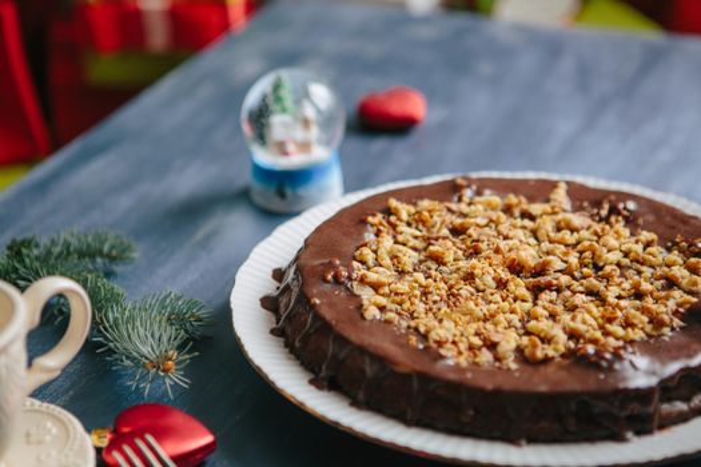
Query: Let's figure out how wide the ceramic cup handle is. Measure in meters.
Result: about 0.03 metres
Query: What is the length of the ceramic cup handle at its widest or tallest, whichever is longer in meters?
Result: about 0.05 metres
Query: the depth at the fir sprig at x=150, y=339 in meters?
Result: about 0.71 metres
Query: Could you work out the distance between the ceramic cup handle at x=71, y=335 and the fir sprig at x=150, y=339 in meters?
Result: about 0.08 metres
